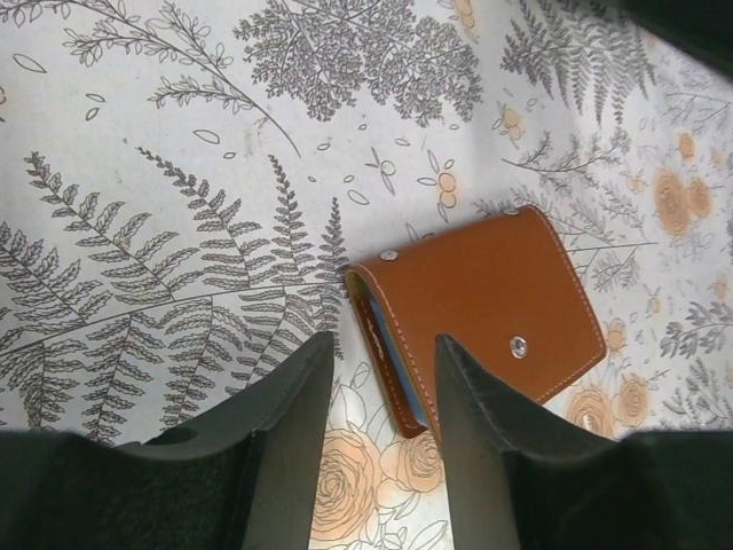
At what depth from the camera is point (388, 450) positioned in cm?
18.8

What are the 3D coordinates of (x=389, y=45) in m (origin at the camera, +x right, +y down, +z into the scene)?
(0.011, -0.101, 0.217)

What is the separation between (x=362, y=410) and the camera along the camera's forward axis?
185 mm

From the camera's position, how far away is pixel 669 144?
0.330 metres

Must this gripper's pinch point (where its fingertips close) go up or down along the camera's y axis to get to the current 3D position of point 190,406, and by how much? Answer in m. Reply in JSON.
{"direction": "down", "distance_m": 0.021}

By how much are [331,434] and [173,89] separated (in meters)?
0.130

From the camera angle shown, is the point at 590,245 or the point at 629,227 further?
the point at 629,227

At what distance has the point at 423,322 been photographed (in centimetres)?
17.5

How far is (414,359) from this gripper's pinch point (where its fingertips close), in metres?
0.025

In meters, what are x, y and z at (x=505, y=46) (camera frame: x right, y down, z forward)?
(0.074, -0.121, 0.256)

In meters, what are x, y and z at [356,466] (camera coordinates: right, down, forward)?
(-0.003, 0.071, 0.180)

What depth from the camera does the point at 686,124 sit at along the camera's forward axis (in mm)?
349

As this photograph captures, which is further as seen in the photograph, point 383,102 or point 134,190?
point 383,102

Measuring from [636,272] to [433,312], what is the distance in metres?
0.178

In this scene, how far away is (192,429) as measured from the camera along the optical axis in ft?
0.259

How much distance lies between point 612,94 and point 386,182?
19.2 centimetres

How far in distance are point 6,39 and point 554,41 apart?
0.853ft

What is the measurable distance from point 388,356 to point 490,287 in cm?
5.0

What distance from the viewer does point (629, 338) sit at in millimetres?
276

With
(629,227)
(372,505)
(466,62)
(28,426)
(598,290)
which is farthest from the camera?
(629,227)

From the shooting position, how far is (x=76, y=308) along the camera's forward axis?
0.145m

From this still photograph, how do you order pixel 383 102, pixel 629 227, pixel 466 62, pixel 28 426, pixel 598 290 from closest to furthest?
pixel 28 426
pixel 383 102
pixel 466 62
pixel 598 290
pixel 629 227

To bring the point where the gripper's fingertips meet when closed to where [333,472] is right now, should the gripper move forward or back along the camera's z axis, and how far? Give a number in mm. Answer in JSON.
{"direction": "forward", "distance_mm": 27}

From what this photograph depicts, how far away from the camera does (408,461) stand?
0.629ft

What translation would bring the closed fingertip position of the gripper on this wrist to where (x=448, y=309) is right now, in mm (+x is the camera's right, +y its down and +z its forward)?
(25, -7, 33)

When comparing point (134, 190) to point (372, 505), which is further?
point (372, 505)

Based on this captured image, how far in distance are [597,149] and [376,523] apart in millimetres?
238
